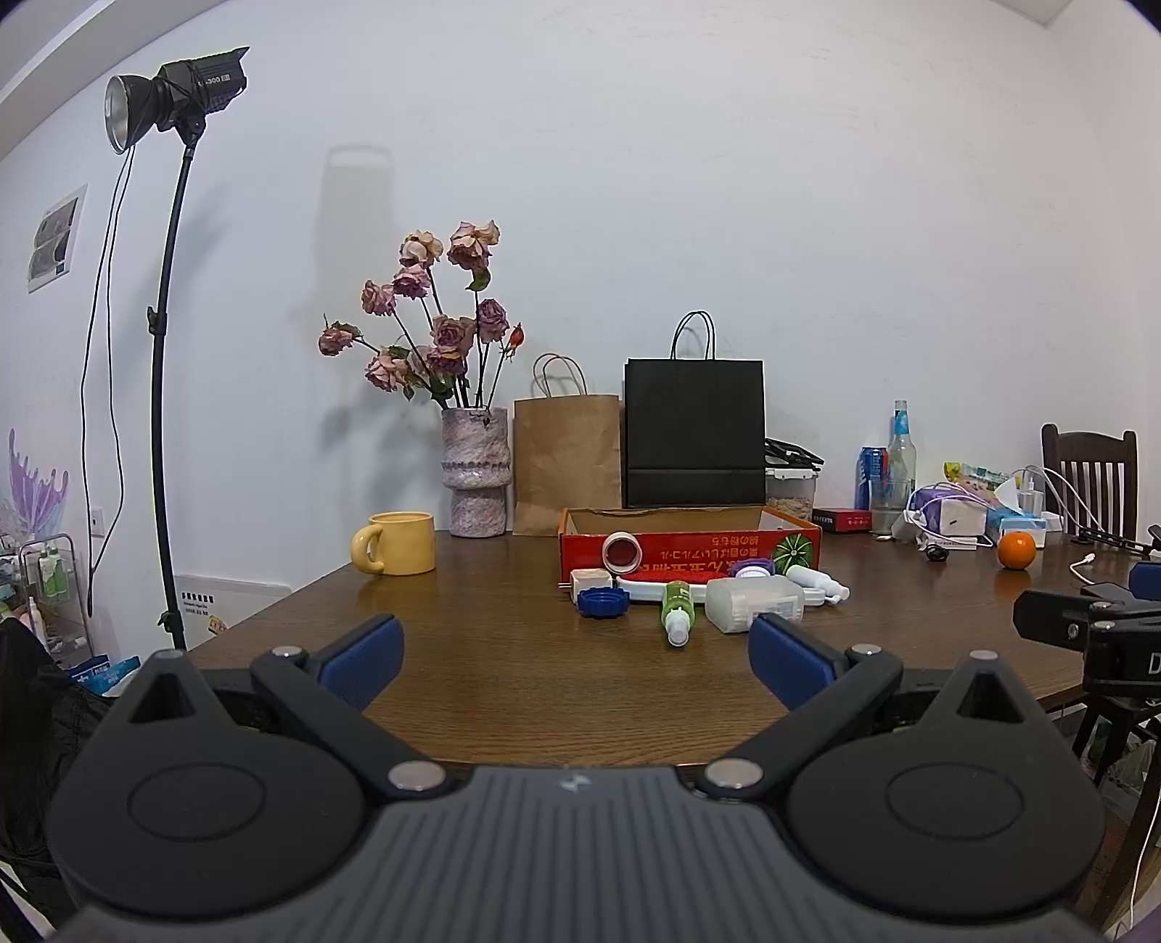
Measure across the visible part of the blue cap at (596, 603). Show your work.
Real span ≈ 5.5 cm
Endpoints: (577, 603), (629, 603)
Span in pixels = 629 - 577 = 52 px
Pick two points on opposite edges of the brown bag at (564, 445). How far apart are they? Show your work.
Real span ≈ 20.9 cm
Endpoints: (514, 445), (620, 445)
Span in pixels = 620 - 514 = 106 px
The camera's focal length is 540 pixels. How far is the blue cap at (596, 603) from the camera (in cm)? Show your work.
Depth = focal length · real span / span in pixels = 540 · 5.5 / 52 = 57.1 cm
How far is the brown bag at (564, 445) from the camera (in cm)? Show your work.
Depth = focal length · real span / span in pixels = 540 · 20.9 / 106 = 106.5 cm
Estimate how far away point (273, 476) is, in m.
1.137
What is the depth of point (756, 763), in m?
0.062
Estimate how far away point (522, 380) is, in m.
1.080
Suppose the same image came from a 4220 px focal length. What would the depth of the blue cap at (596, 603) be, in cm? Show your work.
Depth = focal length · real span / span in pixels = 4220 · 5.5 / 52 = 446.3 cm
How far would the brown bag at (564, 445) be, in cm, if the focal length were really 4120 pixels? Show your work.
Depth = focal length · real span / span in pixels = 4120 · 20.9 / 106 = 812.3 cm
